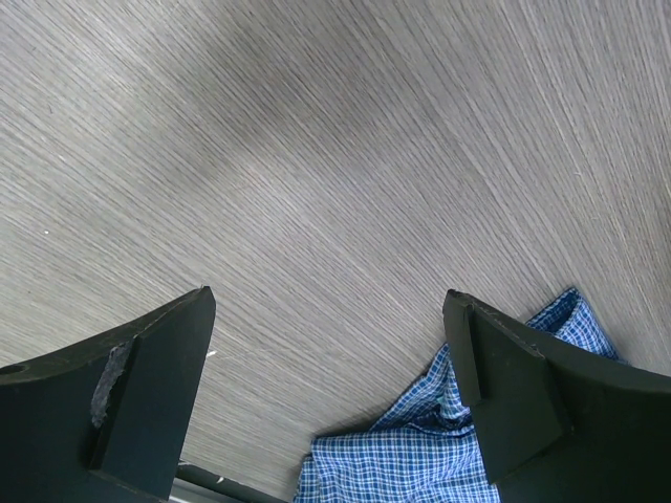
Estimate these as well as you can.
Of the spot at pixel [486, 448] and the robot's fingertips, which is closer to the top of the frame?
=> The robot's fingertips are nearer the top of the frame than the spot at pixel [486, 448].
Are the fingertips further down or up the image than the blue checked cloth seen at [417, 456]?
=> The fingertips are further up in the image.
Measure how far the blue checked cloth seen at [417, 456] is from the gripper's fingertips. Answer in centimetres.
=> The Euclidean distance from the gripper fingertips to the blue checked cloth is 19.9 centimetres.
